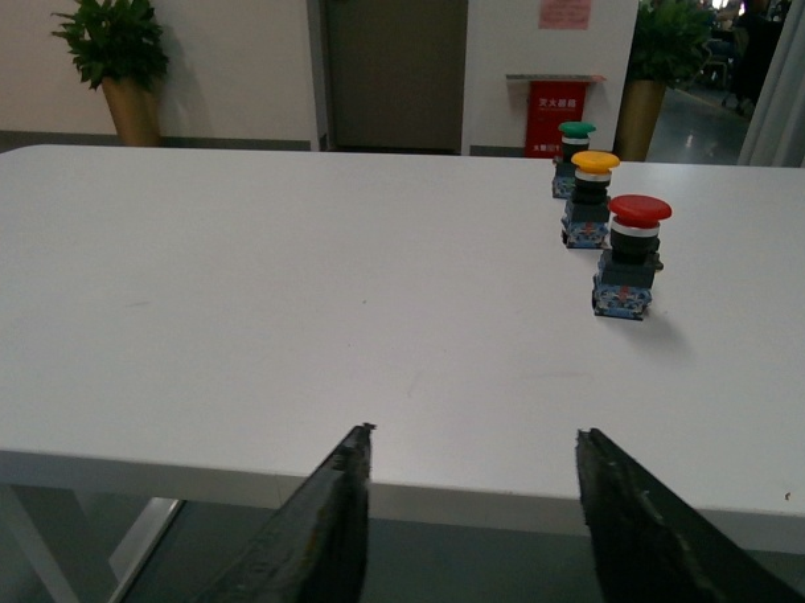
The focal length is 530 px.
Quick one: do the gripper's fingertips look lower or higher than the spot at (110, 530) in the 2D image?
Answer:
The gripper's fingertips are higher in the 2D image.
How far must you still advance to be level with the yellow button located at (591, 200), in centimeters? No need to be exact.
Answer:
Approx. 37cm.
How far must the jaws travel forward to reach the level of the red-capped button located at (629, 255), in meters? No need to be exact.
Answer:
The red-capped button located at (629, 255): 0.24m.
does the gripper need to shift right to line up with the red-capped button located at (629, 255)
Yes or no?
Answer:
yes
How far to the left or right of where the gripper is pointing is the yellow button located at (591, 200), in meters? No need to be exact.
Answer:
It's 0.14m right.
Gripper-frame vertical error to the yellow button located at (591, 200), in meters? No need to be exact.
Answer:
You'd move 0.06m down.
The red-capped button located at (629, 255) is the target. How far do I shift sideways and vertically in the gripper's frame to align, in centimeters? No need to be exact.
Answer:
Shift 13cm right and 6cm down.
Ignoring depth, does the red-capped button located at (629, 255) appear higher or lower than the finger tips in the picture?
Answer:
In the picture, the red-capped button located at (629, 255) appears higher than the finger tips.
